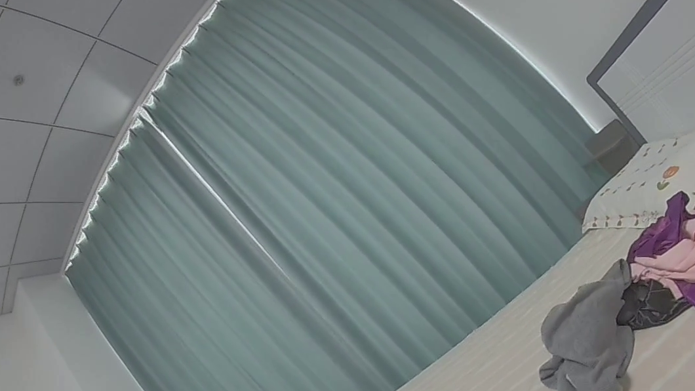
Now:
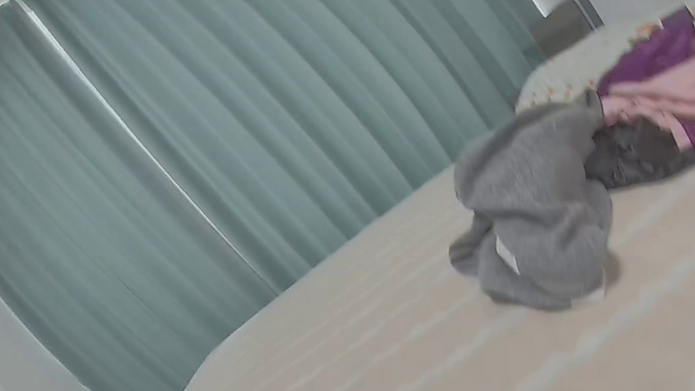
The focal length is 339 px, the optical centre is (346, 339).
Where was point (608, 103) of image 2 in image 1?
[634, 267]
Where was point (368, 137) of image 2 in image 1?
[461, 255]
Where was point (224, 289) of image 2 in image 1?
[336, 384]
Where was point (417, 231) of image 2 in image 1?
[513, 348]
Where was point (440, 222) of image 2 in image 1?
[530, 343]
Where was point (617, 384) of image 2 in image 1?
out of view
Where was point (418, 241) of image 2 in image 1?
[515, 357]
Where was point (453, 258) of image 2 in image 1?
[541, 377]
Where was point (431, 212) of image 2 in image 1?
[521, 332]
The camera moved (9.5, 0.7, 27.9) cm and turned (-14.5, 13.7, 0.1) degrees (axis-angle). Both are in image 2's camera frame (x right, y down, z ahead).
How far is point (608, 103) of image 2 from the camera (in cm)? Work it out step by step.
In image 1: (634, 267)
Lens distortion: too large to triangulate
Depth by eye: about 27.7 cm
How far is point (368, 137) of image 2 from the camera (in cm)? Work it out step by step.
In image 1: (461, 255)
Lens distortion: too large to triangulate
Depth by eye: about 127.2 cm
